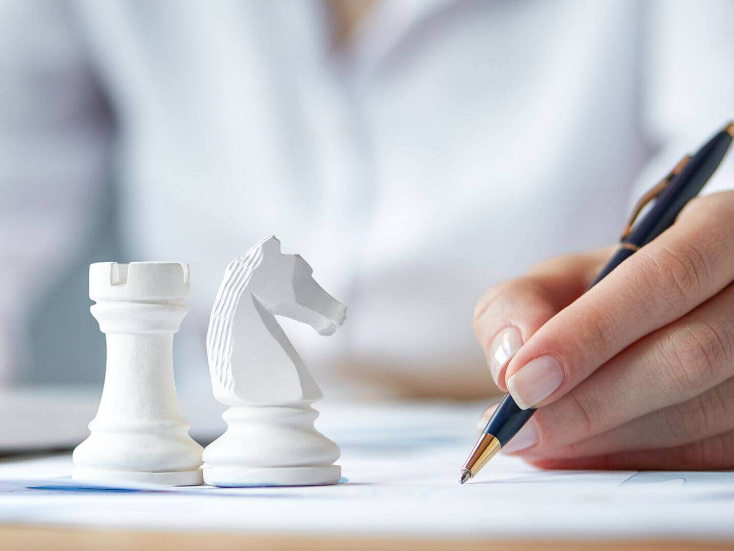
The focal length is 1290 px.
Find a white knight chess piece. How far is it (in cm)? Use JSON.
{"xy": [268, 373], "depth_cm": 30.1}
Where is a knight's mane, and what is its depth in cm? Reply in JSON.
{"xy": [227, 314], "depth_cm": 30.4}
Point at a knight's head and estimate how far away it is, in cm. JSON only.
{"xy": [293, 288], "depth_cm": 30.3}
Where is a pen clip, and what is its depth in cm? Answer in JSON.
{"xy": [652, 196], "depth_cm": 37.2}
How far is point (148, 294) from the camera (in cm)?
29.9
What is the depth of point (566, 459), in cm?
34.3
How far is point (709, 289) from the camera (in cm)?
34.1
